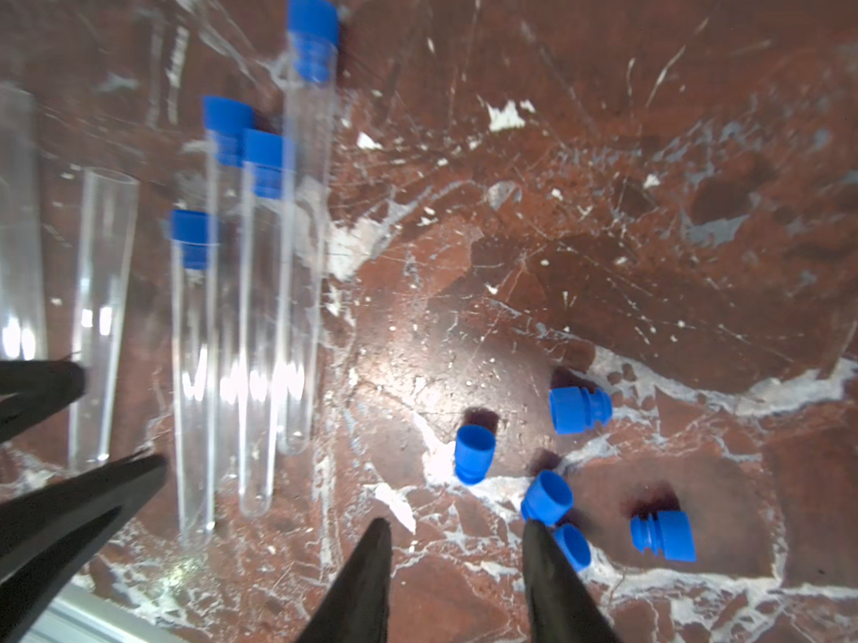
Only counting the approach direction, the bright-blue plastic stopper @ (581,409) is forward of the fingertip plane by 4.2 cm.
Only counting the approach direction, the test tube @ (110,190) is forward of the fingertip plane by 10.1 cm.
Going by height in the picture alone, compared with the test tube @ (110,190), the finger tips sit lower.
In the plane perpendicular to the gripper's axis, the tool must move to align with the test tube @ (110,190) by 14.8 cm left and 6.5 cm up.
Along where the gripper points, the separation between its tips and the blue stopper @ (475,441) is 4.8 cm.
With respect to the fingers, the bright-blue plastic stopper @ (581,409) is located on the right.
